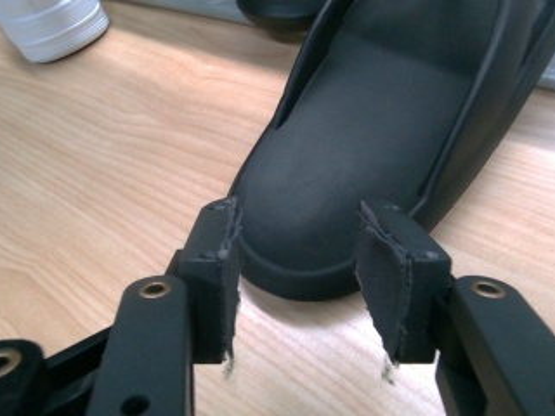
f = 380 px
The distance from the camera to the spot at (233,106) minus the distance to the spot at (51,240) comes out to 3.5 centimeters.
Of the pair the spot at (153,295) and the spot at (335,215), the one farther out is the spot at (335,215).
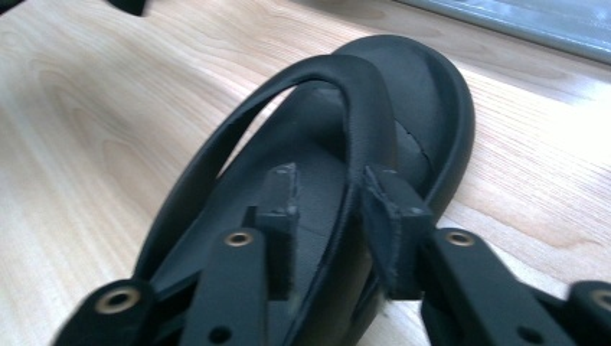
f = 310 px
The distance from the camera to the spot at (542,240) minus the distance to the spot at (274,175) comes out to 5.8 centimeters.
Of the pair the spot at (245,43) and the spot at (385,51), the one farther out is the spot at (245,43).
